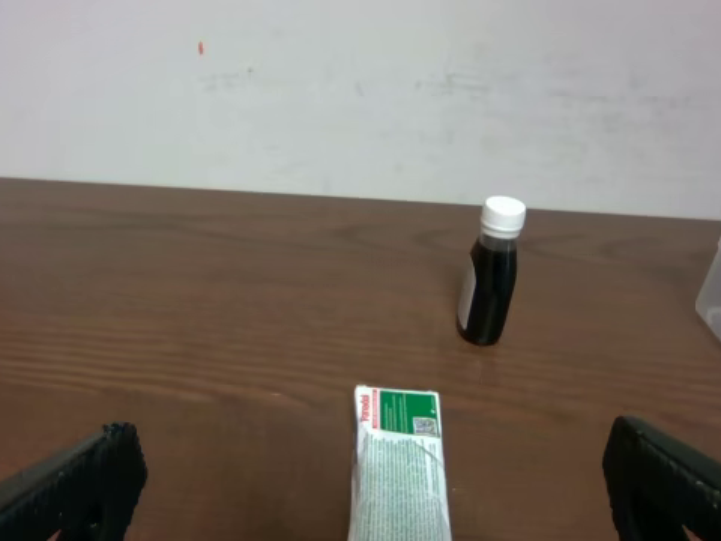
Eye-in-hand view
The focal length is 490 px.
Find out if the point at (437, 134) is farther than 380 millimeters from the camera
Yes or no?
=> yes
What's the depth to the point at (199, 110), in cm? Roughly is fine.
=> approx. 58 centimeters
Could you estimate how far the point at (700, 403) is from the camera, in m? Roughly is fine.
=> approx. 0.34 meters
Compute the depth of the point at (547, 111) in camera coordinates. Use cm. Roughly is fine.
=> approx. 56 centimeters
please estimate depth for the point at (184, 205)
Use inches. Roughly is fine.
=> approx. 23 inches
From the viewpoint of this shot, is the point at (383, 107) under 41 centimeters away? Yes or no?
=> no
